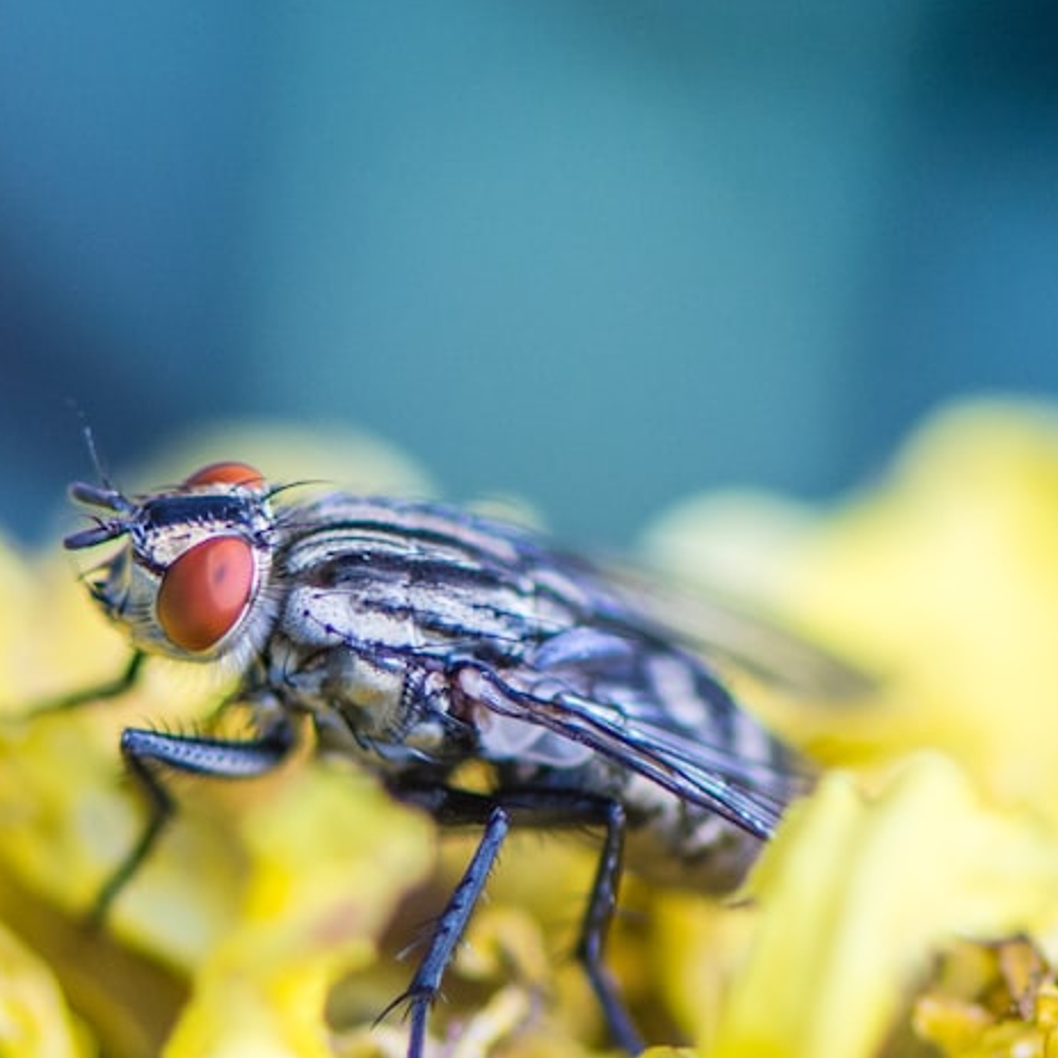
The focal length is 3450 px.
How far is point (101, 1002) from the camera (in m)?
0.049
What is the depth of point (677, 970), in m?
0.050
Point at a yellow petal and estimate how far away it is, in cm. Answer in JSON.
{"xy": [853, 944], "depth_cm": 3.8}
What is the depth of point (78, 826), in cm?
4.9
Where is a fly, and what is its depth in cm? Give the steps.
Pixel: (446, 688)
Edge pixels: (69, 538), (775, 819)
Size in pixels = √((775 − 69)² + (819 − 538)²) = 760 px
Actual size ≈ 1.1 cm
Distance from the camera = focal length × actual size ÷ size in pixels = 3450 × 1.1 ÷ 760 = 5.0 cm
